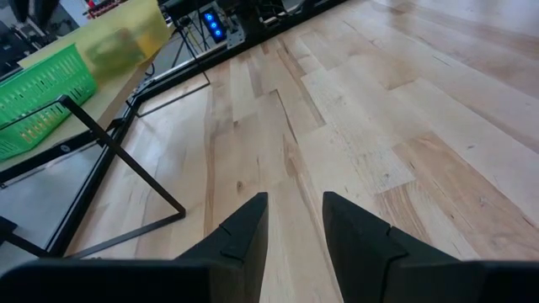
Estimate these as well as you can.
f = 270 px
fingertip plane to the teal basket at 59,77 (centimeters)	18.2
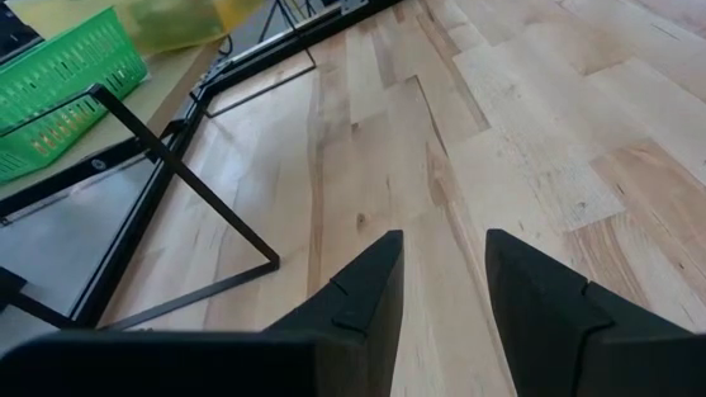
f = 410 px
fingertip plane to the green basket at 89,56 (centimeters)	19.1
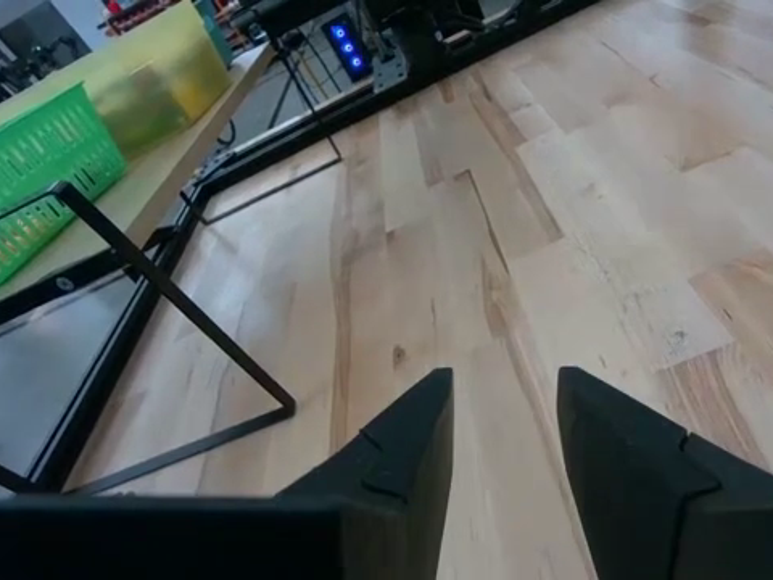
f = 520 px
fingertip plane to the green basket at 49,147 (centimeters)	18.0
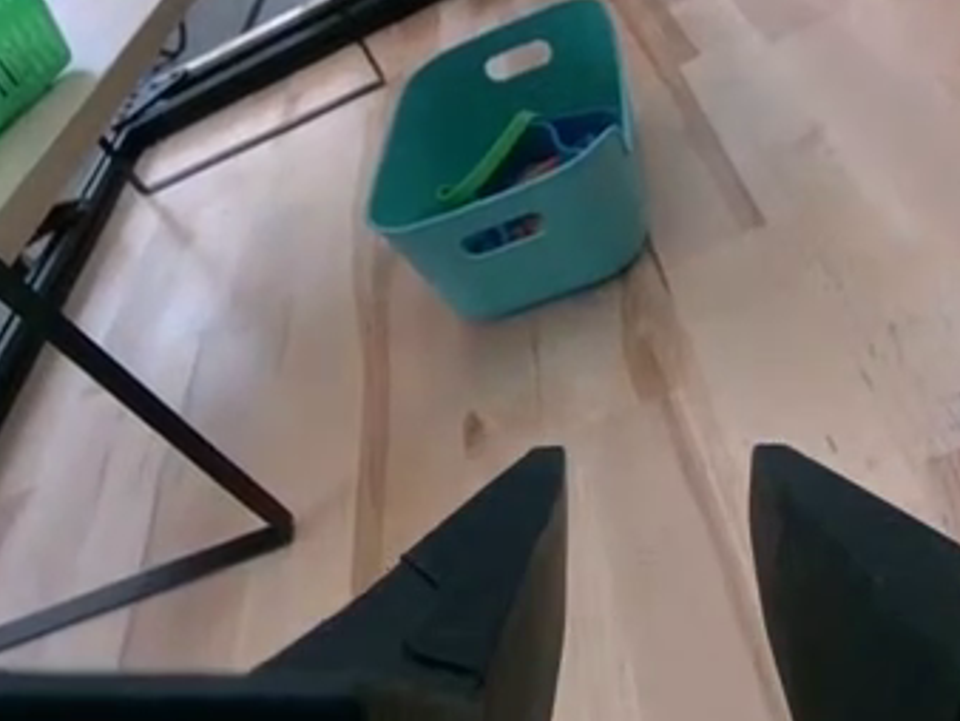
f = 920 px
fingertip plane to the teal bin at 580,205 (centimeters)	22.5
